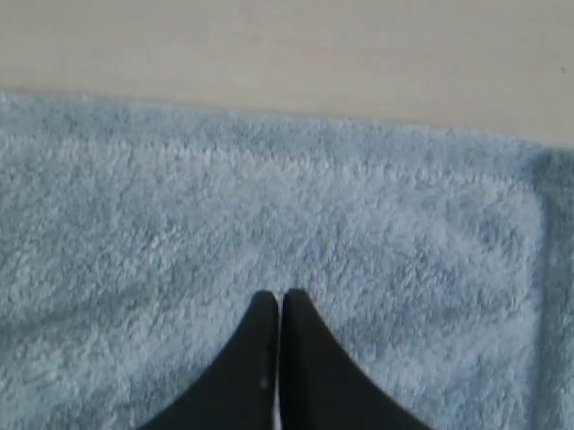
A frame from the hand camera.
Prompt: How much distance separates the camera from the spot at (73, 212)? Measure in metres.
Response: 0.193 metres

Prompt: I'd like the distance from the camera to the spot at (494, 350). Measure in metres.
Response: 0.194 metres

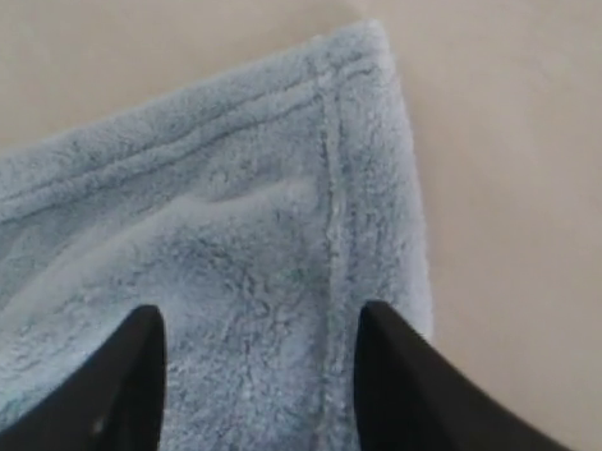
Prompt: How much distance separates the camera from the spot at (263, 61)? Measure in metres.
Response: 0.186 metres

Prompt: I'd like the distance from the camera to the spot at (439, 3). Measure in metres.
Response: 0.177 metres

